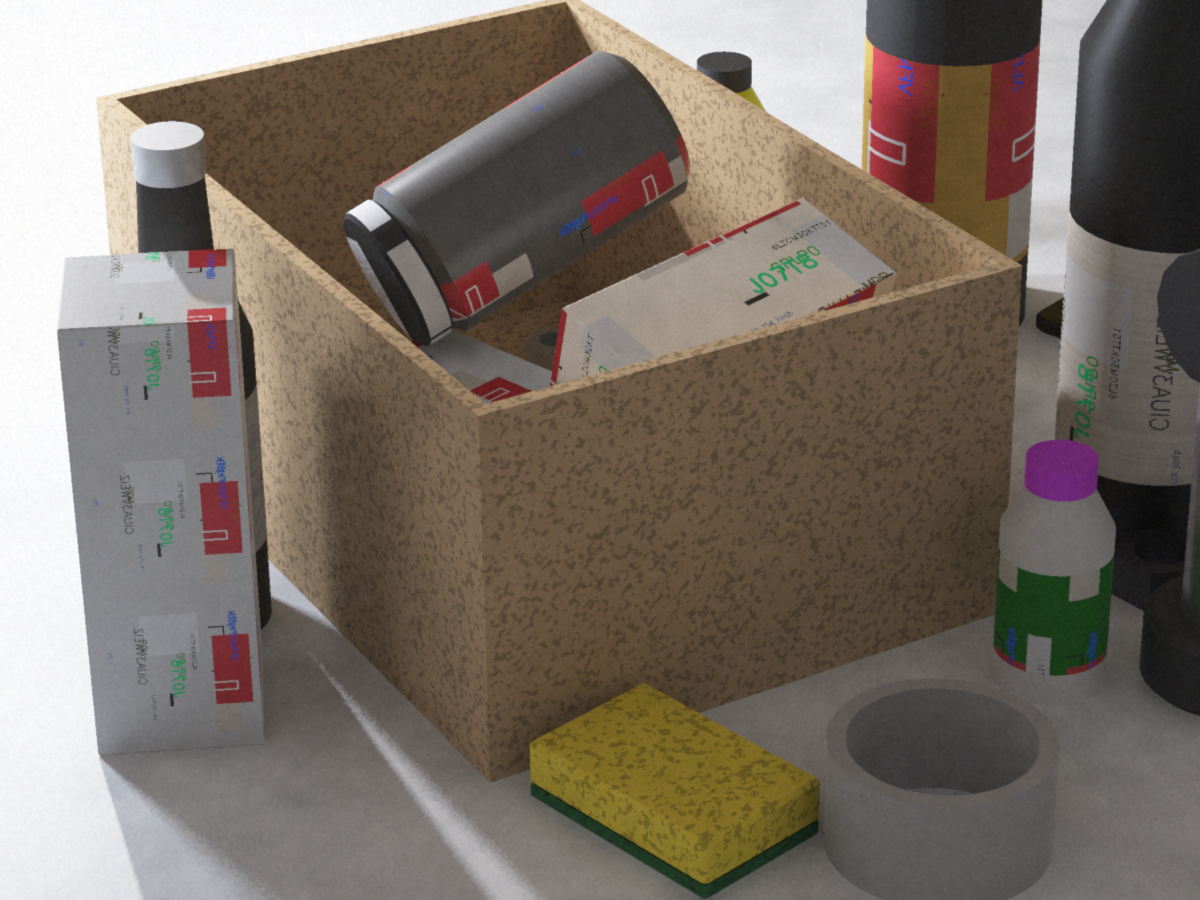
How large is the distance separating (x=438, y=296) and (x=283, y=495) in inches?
4.57

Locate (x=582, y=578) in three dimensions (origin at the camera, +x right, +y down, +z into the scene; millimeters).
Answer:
(-7, 52, 1333)

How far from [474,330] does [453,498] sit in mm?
410

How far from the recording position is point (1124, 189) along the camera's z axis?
4.678 feet

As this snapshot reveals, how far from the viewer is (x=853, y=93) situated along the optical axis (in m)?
2.003

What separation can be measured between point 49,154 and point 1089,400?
0.721 metres

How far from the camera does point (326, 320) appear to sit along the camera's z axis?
4.533 feet

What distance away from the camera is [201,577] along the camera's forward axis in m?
1.337

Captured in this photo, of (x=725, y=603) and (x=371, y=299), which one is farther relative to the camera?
(x=371, y=299)

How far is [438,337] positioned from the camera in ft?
4.822

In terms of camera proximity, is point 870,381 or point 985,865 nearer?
point 985,865

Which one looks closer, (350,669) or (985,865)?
(985,865)

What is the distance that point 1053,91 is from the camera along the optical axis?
200.2 centimetres

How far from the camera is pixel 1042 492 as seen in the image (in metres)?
1.364

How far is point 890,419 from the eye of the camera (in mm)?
1384

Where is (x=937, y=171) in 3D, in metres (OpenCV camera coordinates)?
(0.169, -0.140, 1.652)

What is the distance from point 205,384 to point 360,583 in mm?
160
